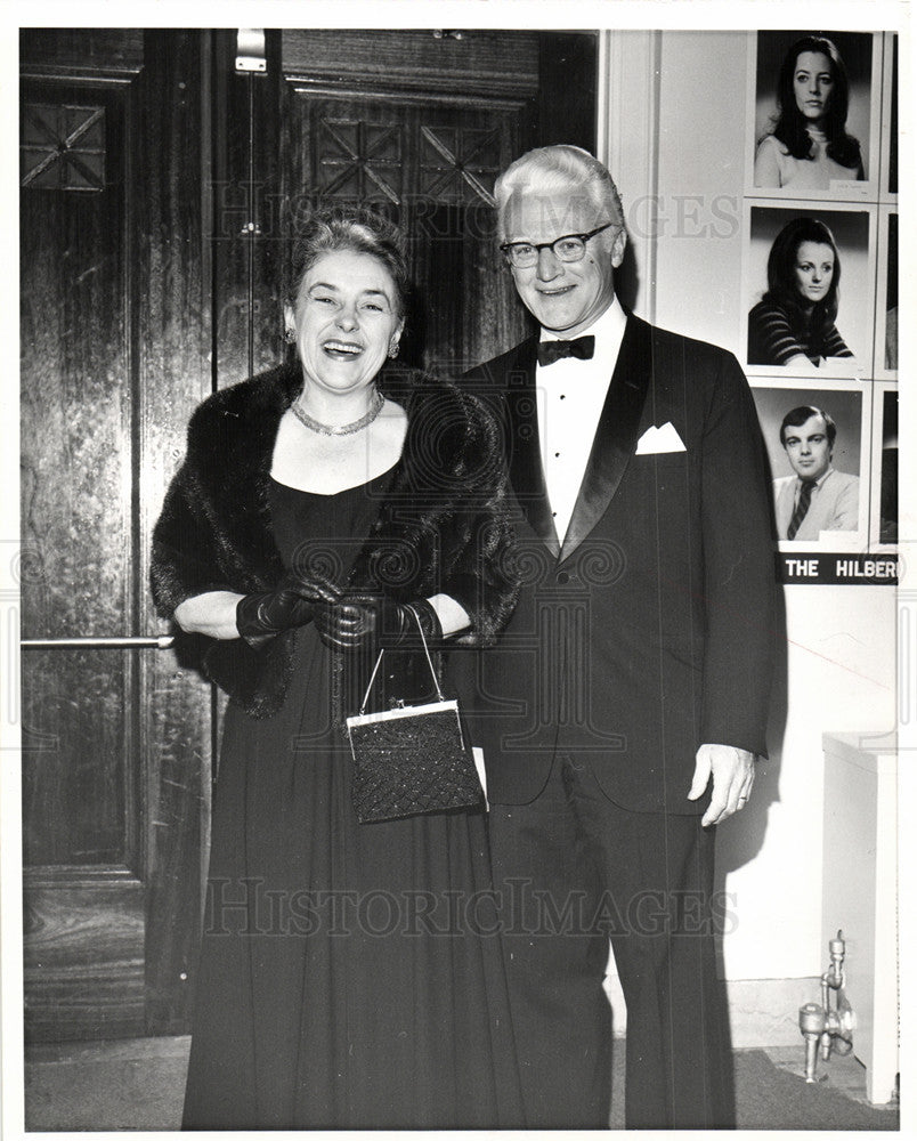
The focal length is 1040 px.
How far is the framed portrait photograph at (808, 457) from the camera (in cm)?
225.2
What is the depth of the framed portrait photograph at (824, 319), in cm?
220.9
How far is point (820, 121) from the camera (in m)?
2.164
